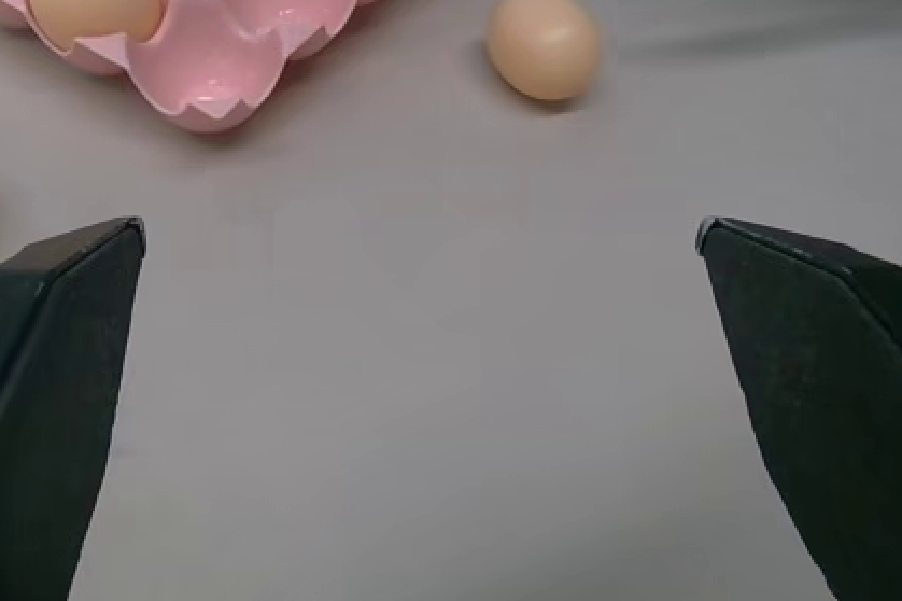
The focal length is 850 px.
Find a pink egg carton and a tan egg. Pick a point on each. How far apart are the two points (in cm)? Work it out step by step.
Pink egg carton: pixel (229, 33), depth ≈ 29.0 cm
Tan egg: pixel (541, 37), depth ≈ 29.8 cm
Difference in the image plane ≈ 10.9 cm
Depth difference = 29.8 − 29.0 = 0.8 cm
Straight-line distance = √(difference in the image plane² + depth difference²) = √(10.9² + 0.8²) = 10.9 cm
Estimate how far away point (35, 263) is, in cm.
8.0
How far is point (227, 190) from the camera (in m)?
0.27
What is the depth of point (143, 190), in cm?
26.3
